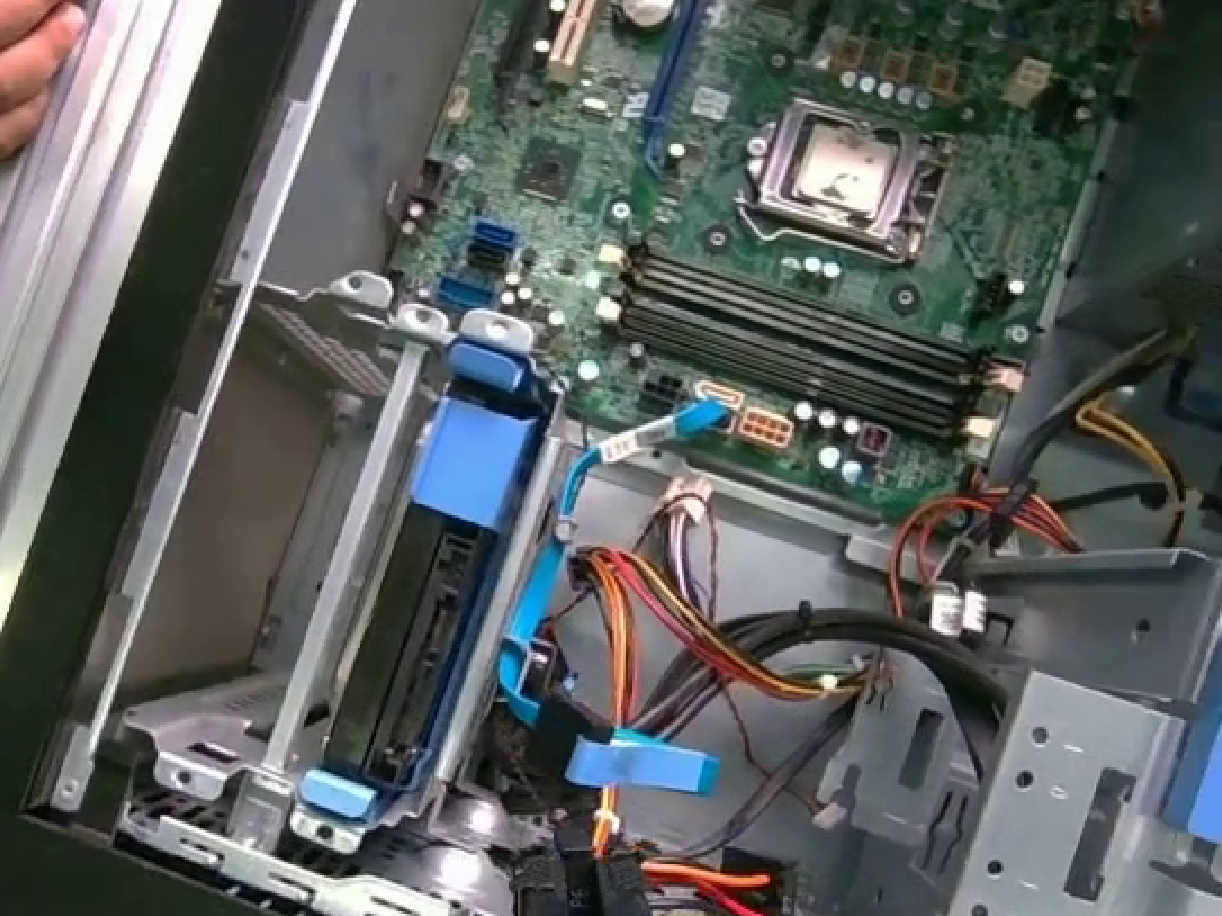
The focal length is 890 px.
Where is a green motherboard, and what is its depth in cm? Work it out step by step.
Pixel: (795, 212)
Endpoints: (460, 70), (1054, 282)
Size in the image = sqrt((1054 - 460)^2 + (282 - 70)^2) = 631 px
True size ≈ 25.0 cm
Depth = focal length * true size / size in the image = 890 * 25.0 / 631 = 35.3 cm
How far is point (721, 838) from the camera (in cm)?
33.7
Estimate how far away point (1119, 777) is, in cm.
19.2
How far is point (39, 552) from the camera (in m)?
0.201
